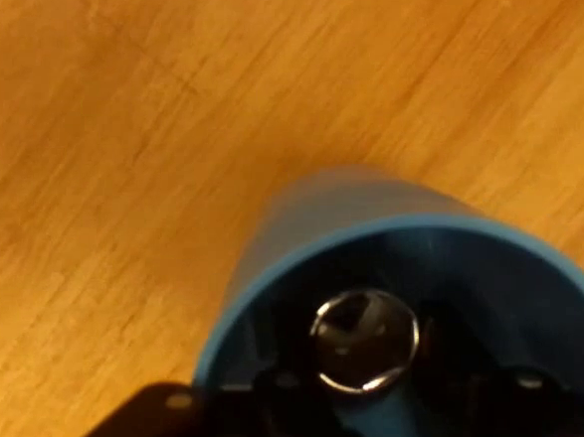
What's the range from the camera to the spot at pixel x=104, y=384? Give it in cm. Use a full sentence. The estimated depth of the spot at pixel x=104, y=384 from the camera is 19.7 centimetres.
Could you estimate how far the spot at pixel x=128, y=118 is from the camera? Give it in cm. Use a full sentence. In camera coordinates, the spot at pixel x=128, y=118 has a depth of 19.6 centimetres.
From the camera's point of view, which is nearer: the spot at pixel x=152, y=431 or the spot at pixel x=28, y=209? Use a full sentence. When the spot at pixel x=152, y=431 and the spot at pixel x=28, y=209 are compared by distance to the camera, the closer is the spot at pixel x=152, y=431.
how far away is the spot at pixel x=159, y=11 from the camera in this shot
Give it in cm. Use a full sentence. In this image, the depth of the spot at pixel x=159, y=11 is roughly 19.6 centimetres.
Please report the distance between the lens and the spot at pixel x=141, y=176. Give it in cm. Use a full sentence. Measured from the camera, the spot at pixel x=141, y=176 is 19.7 centimetres away.
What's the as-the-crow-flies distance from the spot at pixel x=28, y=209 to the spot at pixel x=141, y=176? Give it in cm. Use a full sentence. The distance from the spot at pixel x=28, y=209 to the spot at pixel x=141, y=176 is 3.2 centimetres.
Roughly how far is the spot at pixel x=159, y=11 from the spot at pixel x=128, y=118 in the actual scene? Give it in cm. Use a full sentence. The distance of the spot at pixel x=159, y=11 from the spot at pixel x=128, y=118 is about 2.9 centimetres.
